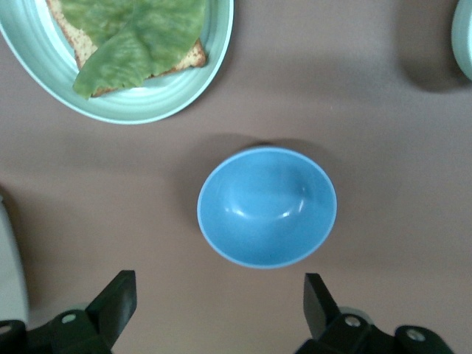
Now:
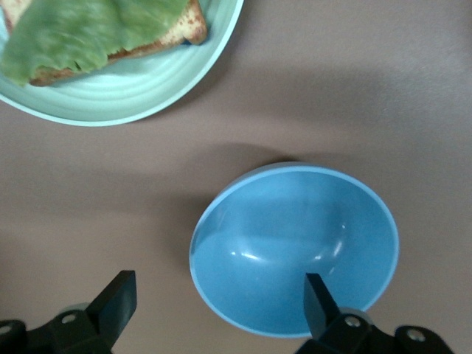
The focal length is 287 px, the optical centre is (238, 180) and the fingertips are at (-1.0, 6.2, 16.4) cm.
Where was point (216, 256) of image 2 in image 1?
[215, 212]
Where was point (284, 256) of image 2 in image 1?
[262, 212]
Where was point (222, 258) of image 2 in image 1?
[219, 213]
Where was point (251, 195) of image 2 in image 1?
[238, 168]
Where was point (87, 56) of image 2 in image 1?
[130, 80]
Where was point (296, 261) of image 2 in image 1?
[272, 216]
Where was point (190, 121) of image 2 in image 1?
[196, 119]
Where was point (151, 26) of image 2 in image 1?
[170, 58]
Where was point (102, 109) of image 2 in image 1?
[135, 112]
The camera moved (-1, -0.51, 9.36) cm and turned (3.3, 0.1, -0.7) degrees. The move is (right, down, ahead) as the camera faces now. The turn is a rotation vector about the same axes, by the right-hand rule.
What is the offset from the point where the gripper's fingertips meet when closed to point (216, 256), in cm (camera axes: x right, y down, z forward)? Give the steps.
In image 1: (215, 212)
Lens distortion: small
With the camera's turn undone = (215, 212) rotated by (-3.3, -0.1, 0.7) degrees = (214, 229)
Parallax in y = 229 - 256 = -27 px
Pixels from centre = 229 - 180 = 49 px
Depth = (focal length × move down - pixels from centre × move ahead) / parallax = (287 × (-0.51) - 49 × 9.36) / (-27) = (-146.37 - 458.64) / (-27) = -605.01 / (-27) = 22.4 cm
Right of the camera = (x - centre x) × depth / focal length = (216 - 238) × 22.4 / 287 = -1.7 cm
Down from the camera = (y - centre y) × depth / focal length = (256 - 180) × 22.4 / 287 = 5.9 cm
From the fingertips = (right, down, depth) - fingertips = (-1.7, 5.9, 22.4) - (-1.0, 6.2, 16.4) = (-0.7, -0.3, 6.0) cm
If I closed now, would that point be between the fingertips? no
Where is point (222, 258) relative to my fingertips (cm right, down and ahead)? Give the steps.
In image 1: (219, 213)
Lens distortion: small
With the camera's turn undone = (219, 213) rotated by (-3.3, -0.1, 0.7) degrees = (218, 230)
Parallax in y = 230 - 258 = -28 px
Pixels from centre = 230 - 180 = 50 px
Depth = (focal length × move down - pixels from centre × move ahead) / parallax = (287 × (-0.51) - 50 × 9.36) / (-28) = (-146.37 - 468) / (-28) = -614.37 / (-28) = 21.9 cm
Right of the camera = (x - centre x) × depth / focal length = (222 - 238) × 21.9 / 287 = -1.2 cm
Down from the camera = (y - centre y) × depth / focal length = (258 - 180) × 21.9 / 287 = 6.0 cm
From the fingertips = (right, down, depth) - fingertips = (-1.2, 6.0, 21.9) - (-1.0, 6.2, 16.4) = (-0.2, -0.2, 5.5) cm
If I closed now, would that point be between the fingertips? no
